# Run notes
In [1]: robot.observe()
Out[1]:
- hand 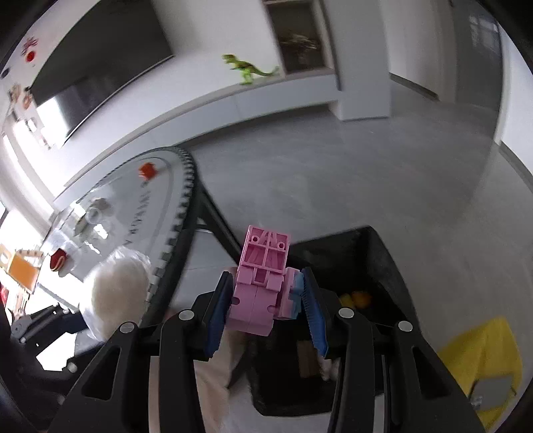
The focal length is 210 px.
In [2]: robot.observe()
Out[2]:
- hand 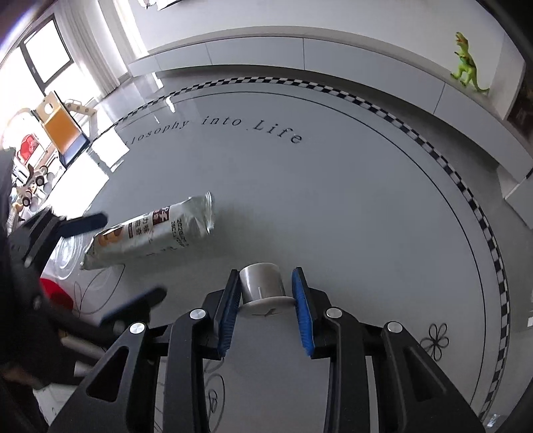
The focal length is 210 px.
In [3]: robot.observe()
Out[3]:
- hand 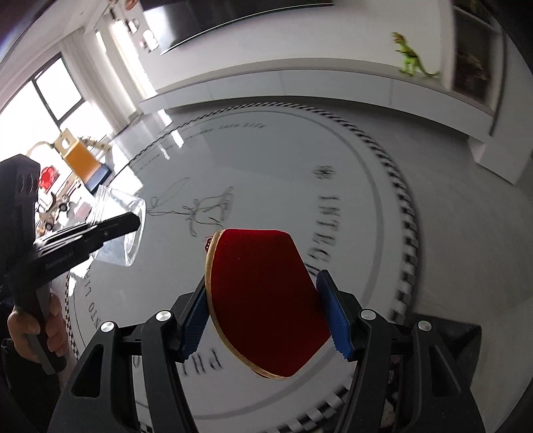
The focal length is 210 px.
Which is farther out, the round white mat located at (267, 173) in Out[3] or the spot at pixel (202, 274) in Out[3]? round white mat located at (267, 173) in Out[3]
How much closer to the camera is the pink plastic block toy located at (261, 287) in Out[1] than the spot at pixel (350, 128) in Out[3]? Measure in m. 0.269
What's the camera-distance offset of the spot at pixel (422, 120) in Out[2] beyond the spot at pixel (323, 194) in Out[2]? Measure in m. 0.626
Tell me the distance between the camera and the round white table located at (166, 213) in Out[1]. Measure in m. 0.310
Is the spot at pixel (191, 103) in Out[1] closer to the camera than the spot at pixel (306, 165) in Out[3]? no
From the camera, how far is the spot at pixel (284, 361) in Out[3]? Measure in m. 0.089
